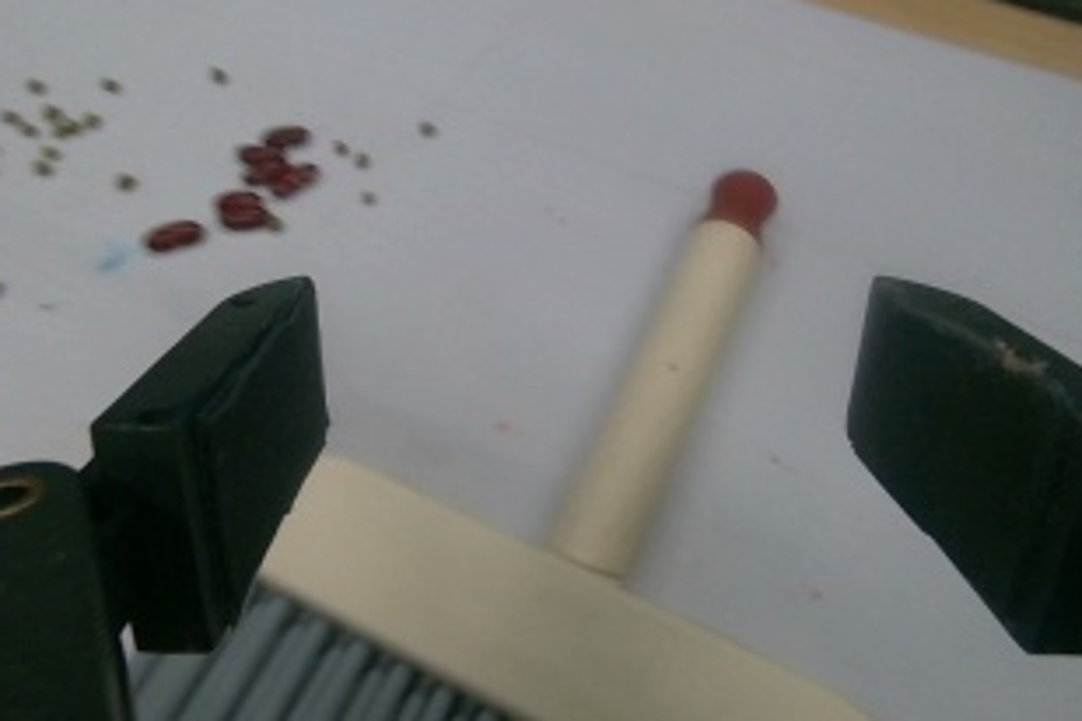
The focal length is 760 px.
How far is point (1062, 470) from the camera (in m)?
0.067
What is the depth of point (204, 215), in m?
0.245
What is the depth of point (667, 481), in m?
0.200
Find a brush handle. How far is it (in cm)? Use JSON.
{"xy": [607, 509], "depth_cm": 19.0}
